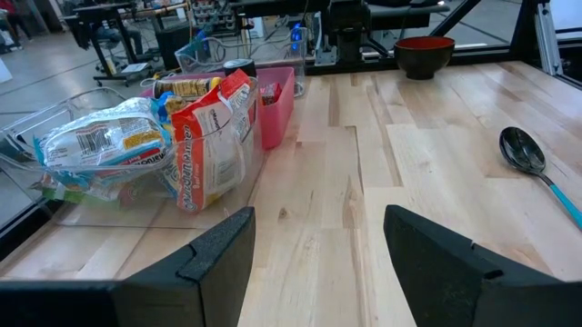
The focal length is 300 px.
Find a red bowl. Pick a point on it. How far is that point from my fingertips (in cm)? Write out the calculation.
Where the fingertips would meet: at (320, 217), depth ≈ 11.0 cm
Red bowl: at (423, 53), depth ≈ 55.5 cm
Forward = object depth - fingertip depth = 55.5 - 11.0 = 44.5 cm
Right of the fingertips ≈ 23.6 cm
Down from the fingertips ≈ -23.4 cm
Straight-line distance = sqrt(forward^2 + right^2 + down^2) = sqrt(44.5^2 + 23.6^2 + (-23.4)^2) = 55.5 cm
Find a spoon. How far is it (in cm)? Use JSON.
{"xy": [522, 153], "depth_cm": 32.0}
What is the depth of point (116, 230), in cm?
31.1
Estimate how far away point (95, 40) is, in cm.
306.5
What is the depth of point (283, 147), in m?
0.422
